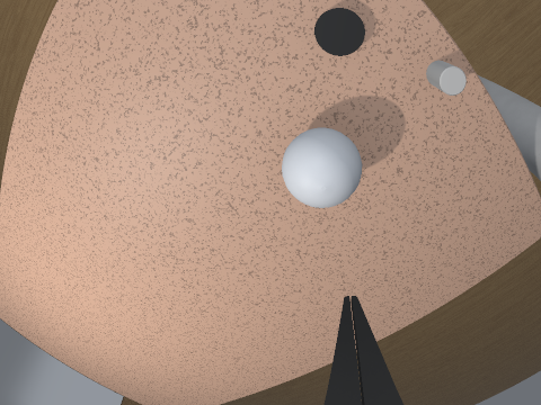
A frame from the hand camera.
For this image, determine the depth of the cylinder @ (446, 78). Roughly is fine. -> Approx. 9 inches.
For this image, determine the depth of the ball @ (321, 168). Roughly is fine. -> Approx. 9 inches.
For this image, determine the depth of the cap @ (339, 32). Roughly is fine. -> Approx. 9 inches.
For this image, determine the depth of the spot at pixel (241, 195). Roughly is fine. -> Approx. 13 inches.
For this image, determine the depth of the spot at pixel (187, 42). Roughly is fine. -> Approx. 10 inches.
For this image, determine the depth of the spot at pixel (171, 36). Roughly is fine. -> Approx. 10 inches.
